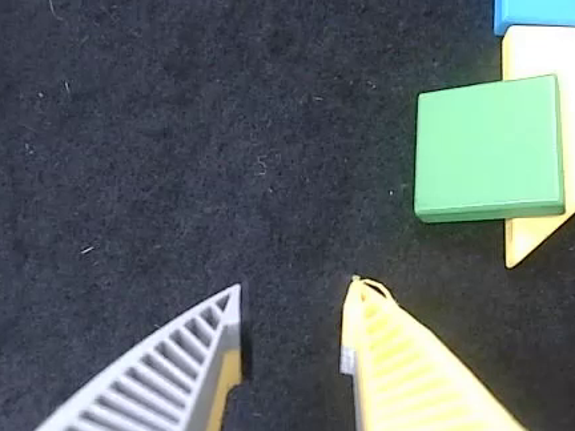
Operator: Tell me the distance from the camera to the green square seen at (489, 149). Use cm.
Robot: roughly 14.9 cm
Operator: Depth estimate for the spot at (421, 143), please. Use cm.
Robot: roughly 15.8 cm
Operator: need distance the spot at (421, 143) to the green square seen at (489, 149)
Use cm.
Robot: roughly 1.7 cm
Operator: Of the spot at (378, 43) and the spot at (550, 277), which sits deeper in the scene?
Robot: the spot at (378, 43)
Operator: Camera-to-spot at (264, 111) range, in cm?
Robot: roughly 17.2 cm
Operator: The spot at (378, 43) from the spot at (553, 391), distance, in cm?
Robot: roughly 10.4 cm
Operator: Checking: how far is the spot at (533, 112) from my camera right now, in cm?
Robot: roughly 14.7 cm
